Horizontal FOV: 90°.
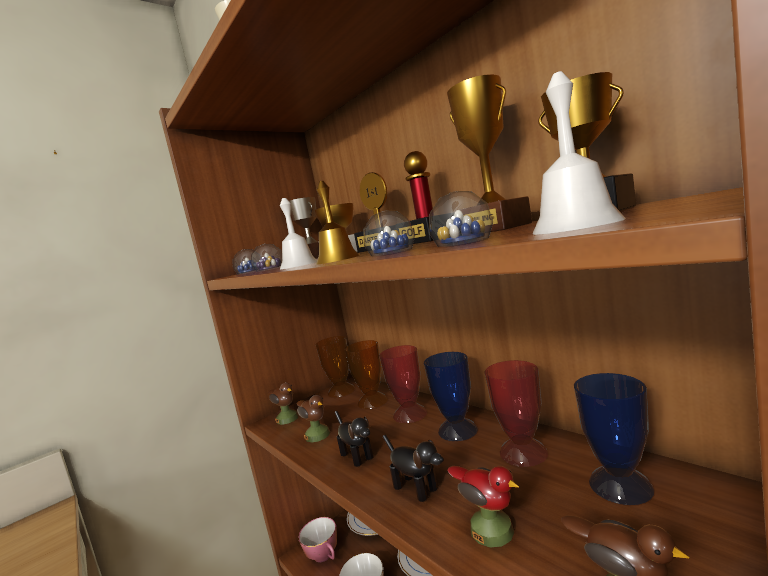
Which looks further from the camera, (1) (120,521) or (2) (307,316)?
(1) (120,521)

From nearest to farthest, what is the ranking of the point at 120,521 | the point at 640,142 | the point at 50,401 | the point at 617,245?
the point at 617,245, the point at 640,142, the point at 50,401, the point at 120,521

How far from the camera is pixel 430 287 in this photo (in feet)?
2.388

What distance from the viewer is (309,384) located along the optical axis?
3.016ft

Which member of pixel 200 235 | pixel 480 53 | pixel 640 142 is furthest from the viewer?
pixel 200 235

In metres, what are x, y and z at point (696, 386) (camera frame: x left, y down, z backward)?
(-0.363, 0.114, -0.444)

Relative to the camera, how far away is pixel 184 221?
1.434m

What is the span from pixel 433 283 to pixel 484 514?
0.397 meters

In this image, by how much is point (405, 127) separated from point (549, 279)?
0.365 meters

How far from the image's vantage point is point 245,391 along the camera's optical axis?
82.1 cm

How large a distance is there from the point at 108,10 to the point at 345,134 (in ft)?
3.805

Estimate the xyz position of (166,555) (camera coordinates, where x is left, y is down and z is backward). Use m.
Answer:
(0.782, 0.962, -1.374)

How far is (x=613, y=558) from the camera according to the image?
0.986ft

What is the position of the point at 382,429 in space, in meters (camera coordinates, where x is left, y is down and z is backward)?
(0.003, 0.256, -0.692)

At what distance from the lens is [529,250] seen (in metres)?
0.237

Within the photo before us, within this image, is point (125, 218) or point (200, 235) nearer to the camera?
point (200, 235)

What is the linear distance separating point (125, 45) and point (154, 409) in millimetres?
1277

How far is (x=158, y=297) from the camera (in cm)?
137.5

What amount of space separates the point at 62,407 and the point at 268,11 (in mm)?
1350

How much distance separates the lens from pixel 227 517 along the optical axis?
1511 millimetres

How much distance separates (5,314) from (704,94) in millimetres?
1635

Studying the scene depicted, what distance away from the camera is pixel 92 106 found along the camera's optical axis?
1.264m
